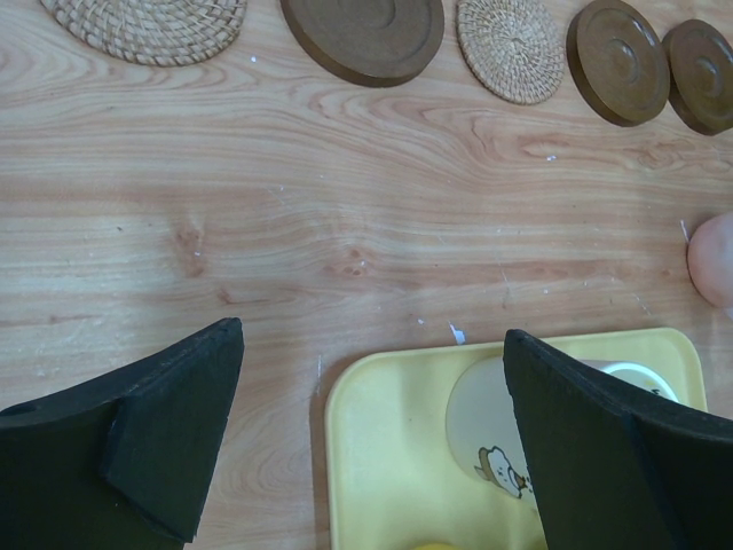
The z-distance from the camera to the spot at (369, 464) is 25 cm.
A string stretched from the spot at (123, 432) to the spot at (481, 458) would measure 20 cm.
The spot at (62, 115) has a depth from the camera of 22 cm.
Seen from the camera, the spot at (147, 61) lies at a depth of 23 cm.
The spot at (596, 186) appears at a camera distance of 35 cm.
